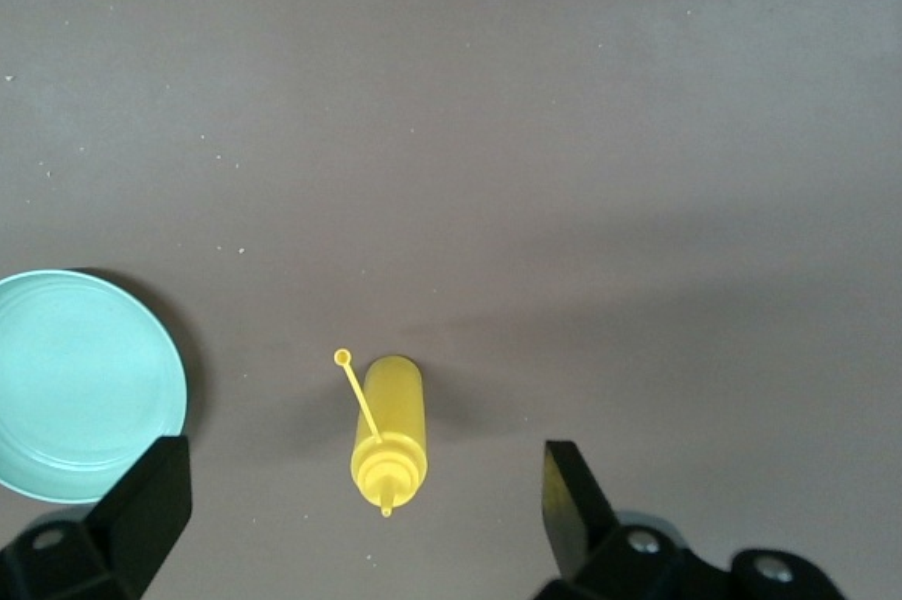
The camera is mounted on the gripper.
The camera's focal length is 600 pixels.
What forward distance along the approach axis separates the fingertips from the yellow bottle?
1. 192mm 2. 352mm
1. 192mm
Left/right offset of the mint-green plate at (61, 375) with respect to the end effector?
1. 280mm left 2. 280mm right
1. 280mm left
If we only count the gripper's forward direction, how far is the mint-green plate from the fingertips?
1. 172mm 2. 90mm 3. 329mm
3. 329mm
